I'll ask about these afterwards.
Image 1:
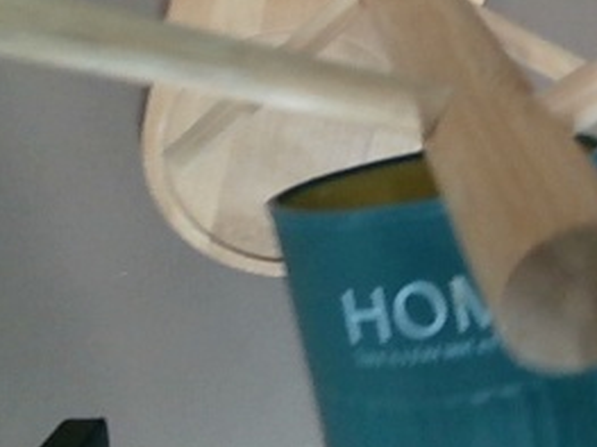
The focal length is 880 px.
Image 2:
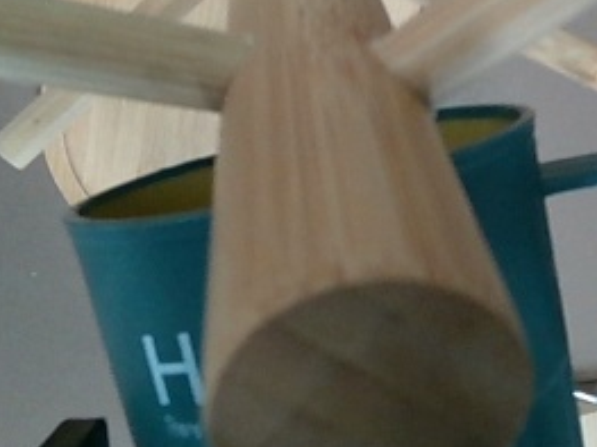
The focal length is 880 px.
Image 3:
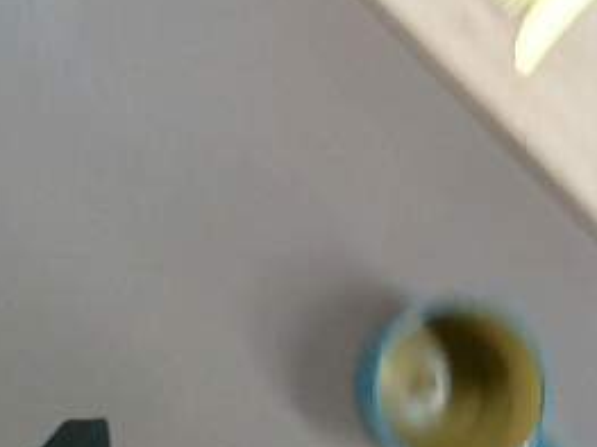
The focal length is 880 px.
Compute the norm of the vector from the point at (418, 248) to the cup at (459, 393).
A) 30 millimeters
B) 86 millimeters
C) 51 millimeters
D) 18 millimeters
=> B) 86 millimeters
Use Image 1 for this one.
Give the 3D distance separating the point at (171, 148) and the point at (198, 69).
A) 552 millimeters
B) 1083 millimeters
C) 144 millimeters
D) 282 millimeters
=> D) 282 millimeters
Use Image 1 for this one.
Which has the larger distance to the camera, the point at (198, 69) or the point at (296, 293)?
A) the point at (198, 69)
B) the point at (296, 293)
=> B) the point at (296, 293)
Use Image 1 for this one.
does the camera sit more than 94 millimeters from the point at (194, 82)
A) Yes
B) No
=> A) Yes
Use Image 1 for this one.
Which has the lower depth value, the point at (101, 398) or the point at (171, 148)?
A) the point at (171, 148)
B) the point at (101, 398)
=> A) the point at (171, 148)
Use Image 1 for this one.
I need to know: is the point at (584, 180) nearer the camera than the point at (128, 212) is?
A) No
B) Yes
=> B) Yes
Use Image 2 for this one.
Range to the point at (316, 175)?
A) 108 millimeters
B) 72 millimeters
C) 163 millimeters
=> B) 72 millimeters
